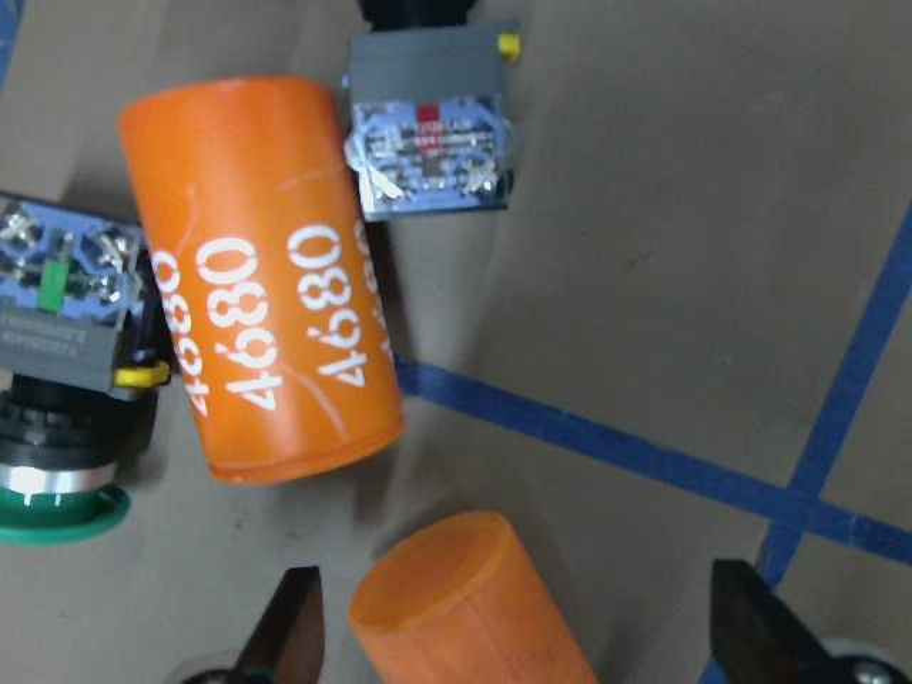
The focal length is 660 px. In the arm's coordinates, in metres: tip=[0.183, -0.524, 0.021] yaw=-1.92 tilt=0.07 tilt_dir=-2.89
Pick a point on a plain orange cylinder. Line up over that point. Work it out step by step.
Plain orange cylinder: at (470, 599)
Going straight down, the gripper lands at: (510, 580)
Offset right in the image: about -0.010 m
Offset up in the image: about 0.005 m (measured parallel to the ground, though from here the point appears below the landing spot)
Image right, in the arm's axes = (cos(yaw), sin(yaw)) = (cos(-1.92), sin(-1.92)) = (-0.342, -0.940)
Image up, in the arm's axes = (-sin(yaw), cos(yaw)) = (0.940, -0.342)
Move = offset right * image right + offset up * image up = -0.010 * (-0.342, -0.940) + 0.005 * (0.940, -0.342) = (0.008, 0.008) m
New position = tip + move = (0.183, -0.524) + (0.008, 0.008) = (0.191, -0.516) m
Length of the move = sqrt(0.008^2 + 0.008^2) = 0.011 m
Lined up before the move (within 0.02 m)? 0.011 < 0.02, so yes
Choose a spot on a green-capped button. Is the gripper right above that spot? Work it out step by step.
Green-capped button: at (57, 470)
Going straight down, the gripper lands at: (510, 580)
Offset right in the image: about -0.099 m
Offset up in the image: about 0.034 m
Image right, in the arm's axes = (cos(yaw), sin(yaw)) = (cos(-1.92), sin(-1.92)) = (-0.342, -0.940)
Image up, in the arm's axes = (-sin(yaw), cos(yaw)) = (0.940, -0.342)
Move = offset right * image right + offset up * image up = -0.099 * (-0.342, -0.940) + 0.034 * (0.940, -0.342) = (0.066, 0.081) m
New position = tip + move = (0.183, -0.524) + (0.066, 0.081) = (0.249, -0.443) m
Length of the move = sqrt(0.066^2 + 0.081^2) = 0.104 m
Lined up (within 0.02 m)? 0.104 >= 0.02, so no
